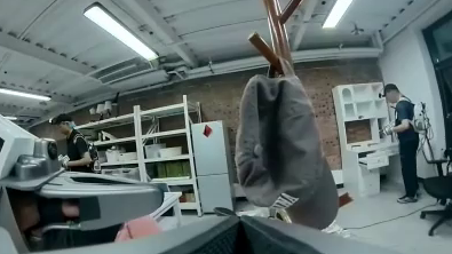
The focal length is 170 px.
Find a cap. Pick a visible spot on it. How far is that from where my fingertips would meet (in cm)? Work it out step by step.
Where the fingertips would meet: pixel (231, 212), depth ~ 10.7 cm
Cap: pixel (282, 165), depth ~ 23.9 cm
Forward = object depth - fingertip depth = 23.9 - 10.7 = 13.2 cm
Right of the fingertips ~ 6.4 cm
Down from the fingertips ~ -0.5 cm
Total distance = sqrt(forward**2 + right**2 + down**2) = sqrt(13.2**2 + 6.4**2 + (-0.5)**2) = 14.7 cm
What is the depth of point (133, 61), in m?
2.380
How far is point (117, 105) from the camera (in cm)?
278.2
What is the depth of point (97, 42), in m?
1.875
